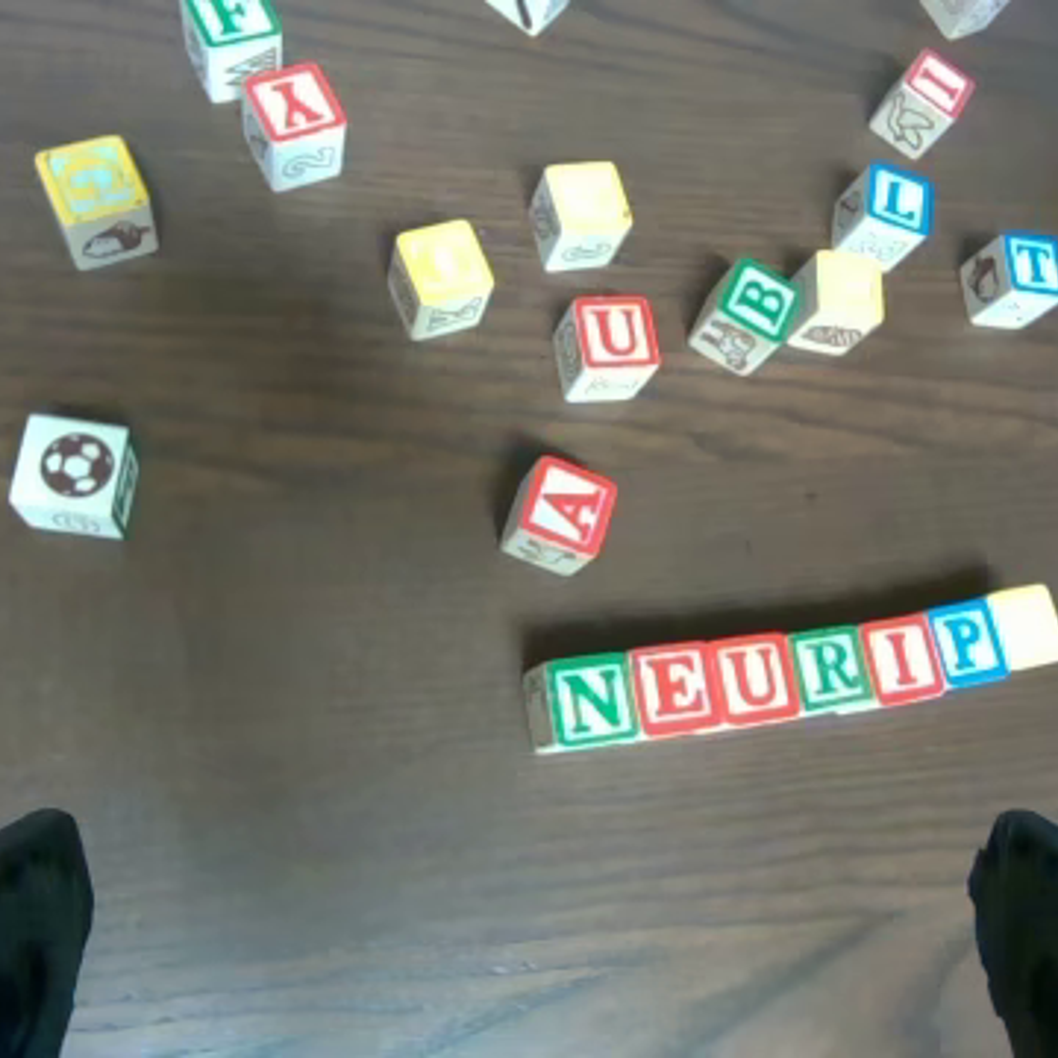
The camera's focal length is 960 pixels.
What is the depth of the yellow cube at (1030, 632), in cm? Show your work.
Actual size: about 3.1 cm
Edge pixels: (1016, 588), (1042, 666)
Apparent size = sqrt((1042 - 1016)^2 + (666 - 588)^2) = 82 px
Distance = focal length * actual size / apparent size = 960 * 3.1 / 82 = 36.3 cm
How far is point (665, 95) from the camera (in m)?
0.44
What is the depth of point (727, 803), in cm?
35.1
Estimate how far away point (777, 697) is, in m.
0.34
